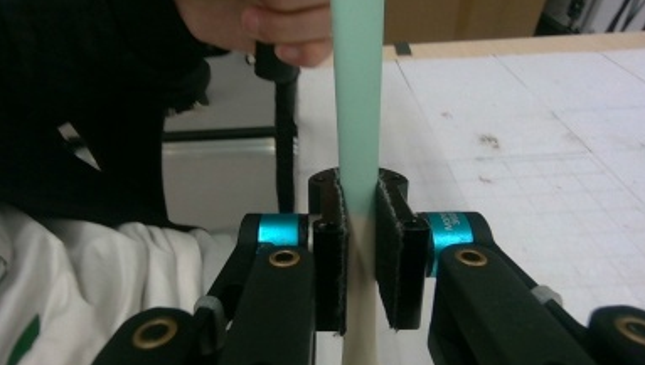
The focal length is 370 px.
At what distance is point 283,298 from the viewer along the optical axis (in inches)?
2.25

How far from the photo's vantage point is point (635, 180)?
0.282 metres

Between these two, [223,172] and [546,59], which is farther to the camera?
[223,172]

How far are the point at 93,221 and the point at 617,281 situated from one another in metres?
0.382

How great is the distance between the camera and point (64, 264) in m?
0.237

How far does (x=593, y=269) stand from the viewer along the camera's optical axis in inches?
8.81

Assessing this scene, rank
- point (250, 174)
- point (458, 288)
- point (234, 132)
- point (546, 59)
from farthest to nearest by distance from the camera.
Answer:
point (234, 132)
point (250, 174)
point (546, 59)
point (458, 288)

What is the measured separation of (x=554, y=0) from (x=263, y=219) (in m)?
2.422

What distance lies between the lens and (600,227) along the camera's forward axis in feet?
0.815

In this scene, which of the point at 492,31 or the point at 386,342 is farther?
the point at 492,31

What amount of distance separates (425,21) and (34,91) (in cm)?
174.3

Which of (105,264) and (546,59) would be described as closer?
(105,264)

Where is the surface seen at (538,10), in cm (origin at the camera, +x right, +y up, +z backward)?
(101.0, 80.5, -173.2)

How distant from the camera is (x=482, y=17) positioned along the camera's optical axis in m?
1.723

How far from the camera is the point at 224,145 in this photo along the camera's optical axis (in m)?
1.490

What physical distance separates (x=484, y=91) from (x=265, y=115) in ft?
4.405

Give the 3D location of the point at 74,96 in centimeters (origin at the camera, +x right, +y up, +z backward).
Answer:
(-19.7, 6.8, -28.5)

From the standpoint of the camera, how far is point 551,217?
0.257m

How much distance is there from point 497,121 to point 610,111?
4.42 inches

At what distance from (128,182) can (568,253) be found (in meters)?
0.419

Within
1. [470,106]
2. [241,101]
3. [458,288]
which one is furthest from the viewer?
[241,101]

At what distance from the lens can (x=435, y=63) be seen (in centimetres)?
45.3

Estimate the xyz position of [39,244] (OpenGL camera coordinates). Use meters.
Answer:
(-0.193, -0.043, -0.243)
